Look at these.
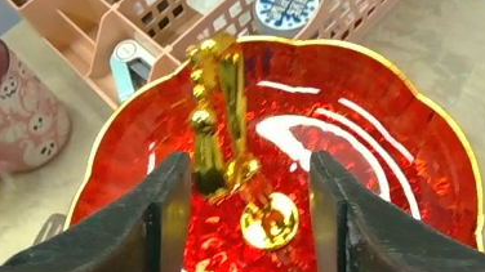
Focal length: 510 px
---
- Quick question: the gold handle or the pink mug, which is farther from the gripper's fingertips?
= pink mug
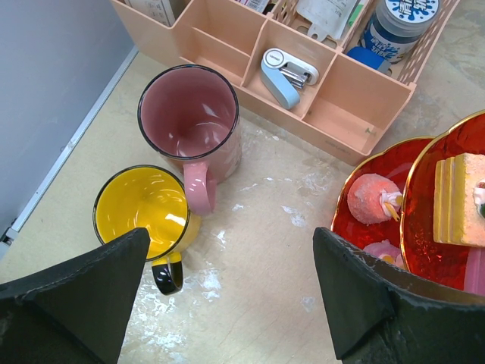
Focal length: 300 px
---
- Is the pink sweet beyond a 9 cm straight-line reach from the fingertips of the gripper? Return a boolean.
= True
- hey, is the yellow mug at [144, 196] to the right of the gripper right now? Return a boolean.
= False
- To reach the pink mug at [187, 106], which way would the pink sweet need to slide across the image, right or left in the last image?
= left
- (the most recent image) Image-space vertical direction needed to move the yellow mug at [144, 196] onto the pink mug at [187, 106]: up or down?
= up
